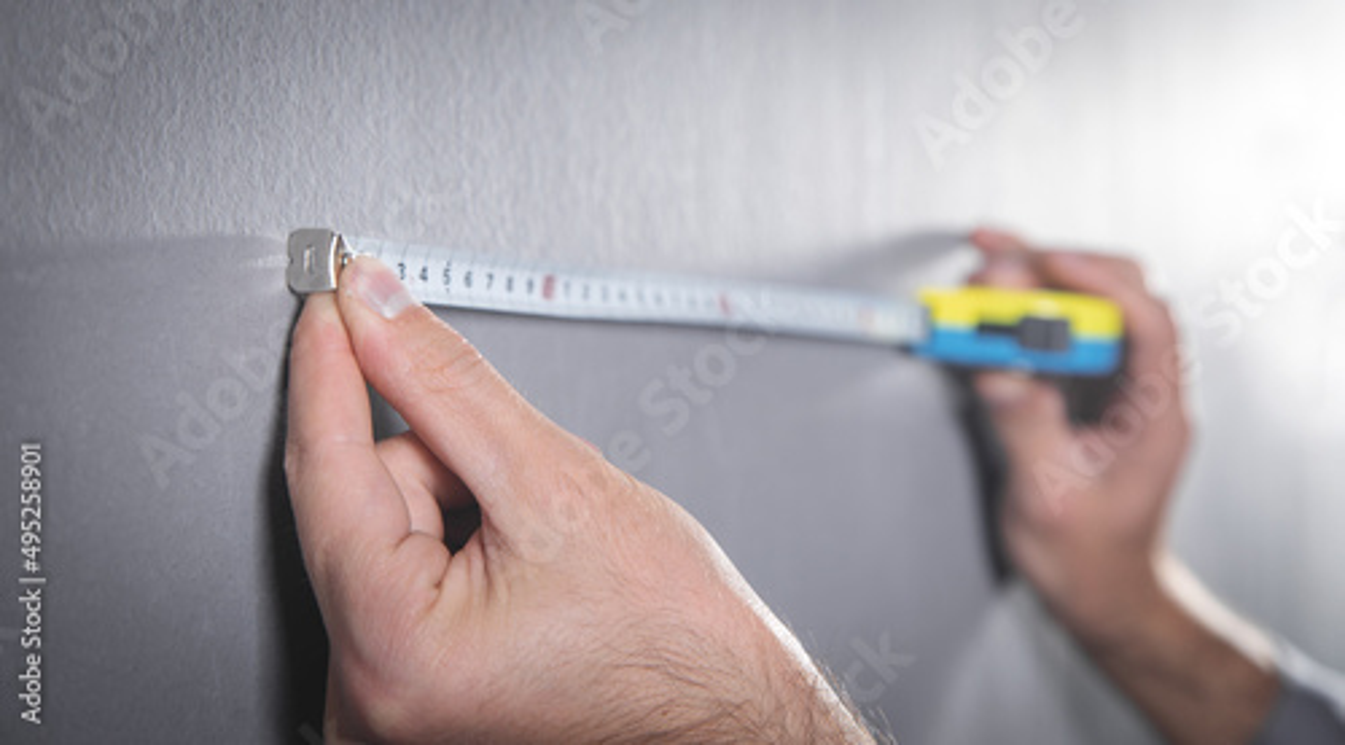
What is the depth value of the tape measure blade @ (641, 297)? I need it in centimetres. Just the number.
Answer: 43.3
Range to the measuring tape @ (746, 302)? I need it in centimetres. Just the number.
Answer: 47.0
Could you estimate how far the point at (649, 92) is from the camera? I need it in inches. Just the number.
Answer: 17.8
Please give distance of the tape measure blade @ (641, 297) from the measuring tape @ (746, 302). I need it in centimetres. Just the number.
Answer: 5.1
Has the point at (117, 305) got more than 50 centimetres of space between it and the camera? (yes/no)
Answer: No.
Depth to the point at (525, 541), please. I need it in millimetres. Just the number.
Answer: 320
